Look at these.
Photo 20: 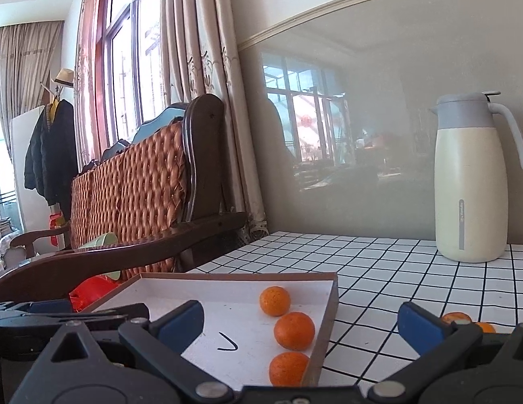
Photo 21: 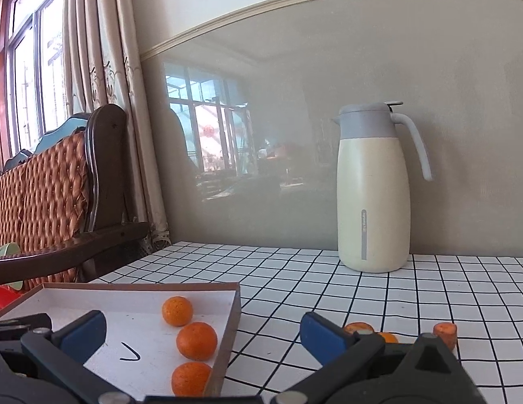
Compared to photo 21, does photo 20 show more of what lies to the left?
Yes.
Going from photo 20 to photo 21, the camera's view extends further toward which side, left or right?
Right.
